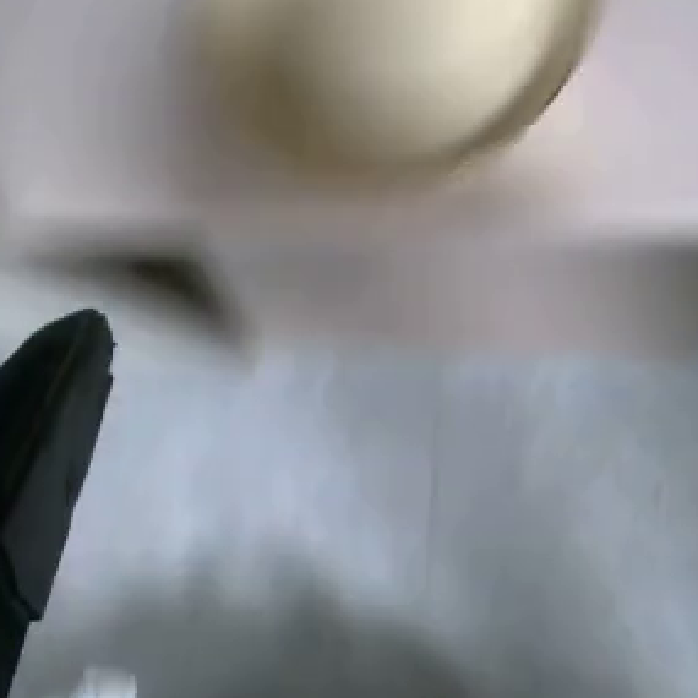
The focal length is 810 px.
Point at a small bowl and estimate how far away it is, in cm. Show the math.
Position in the image: (393, 20)
Edges: (199, 45), (584, 45)
Size in pixels = 584 - 199 = 385 px
True size: about 14.3 cm
Distance = focal length * true size / size in pixels = 810 * 14.3 / 385 = 30.1 cm
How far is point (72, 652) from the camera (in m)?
0.74
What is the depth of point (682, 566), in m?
0.62
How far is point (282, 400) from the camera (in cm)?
70.7
